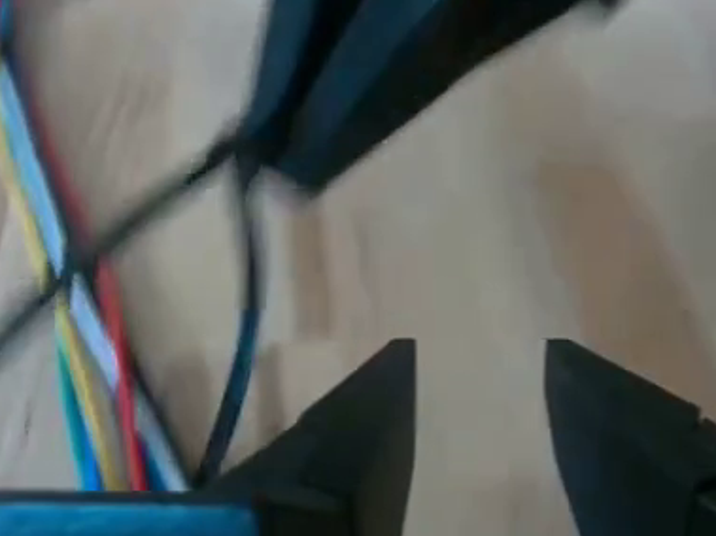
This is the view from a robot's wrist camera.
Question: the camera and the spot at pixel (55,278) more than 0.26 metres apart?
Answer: nope

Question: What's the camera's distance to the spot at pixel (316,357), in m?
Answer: approx. 0.149 metres

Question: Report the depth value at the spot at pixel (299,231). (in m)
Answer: approx. 0.170 metres

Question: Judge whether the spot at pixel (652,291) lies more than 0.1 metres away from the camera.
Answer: yep

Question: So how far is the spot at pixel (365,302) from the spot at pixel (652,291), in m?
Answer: approx. 0.075 metres

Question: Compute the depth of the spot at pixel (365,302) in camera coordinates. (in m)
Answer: approx. 0.157 metres

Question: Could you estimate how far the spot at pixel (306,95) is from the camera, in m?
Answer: approx. 0.110 metres

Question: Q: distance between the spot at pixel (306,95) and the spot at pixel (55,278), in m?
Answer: approx. 0.095 metres

